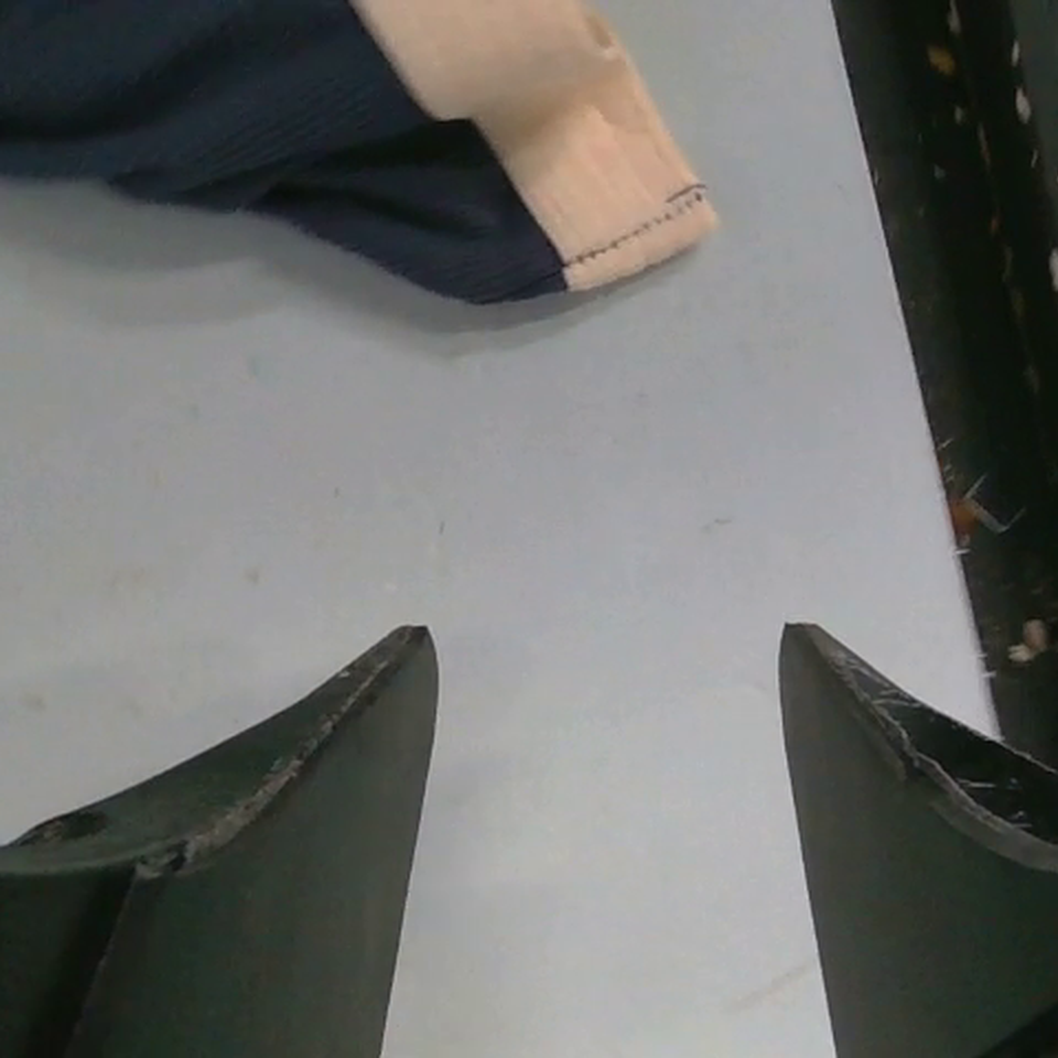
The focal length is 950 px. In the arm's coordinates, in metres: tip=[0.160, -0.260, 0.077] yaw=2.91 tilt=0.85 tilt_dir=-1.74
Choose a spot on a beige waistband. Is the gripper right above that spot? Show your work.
Beige waistband: pixel (514, 65)
Spot straight below the gripper: (629, 606)
Error right in the image: about -0.023 m
Error up in the image: about 0.114 m
Image right, in the arm's axes = (cos(yaw), sin(yaw)) = (cos(2.91), sin(2.91)) = (-0.973, 0.230)
Image up, in the arm's axes = (-sin(yaw), cos(yaw)) = (-0.230, -0.973)
Move = error right * image right + error up * image up = -0.023 * (-0.973, 0.230) + 0.114 * (-0.230, -0.973) = (-0.004, -0.116) m
Target = tip + move = (0.160, -0.260) + (-0.004, -0.116) = (0.156, -0.376) m
Distance to move = sqrt((-0.004)^2 + (-0.116)^2) = 0.116 m
Lined up (within 0.02 m)? 0.116 >= 0.02, so no
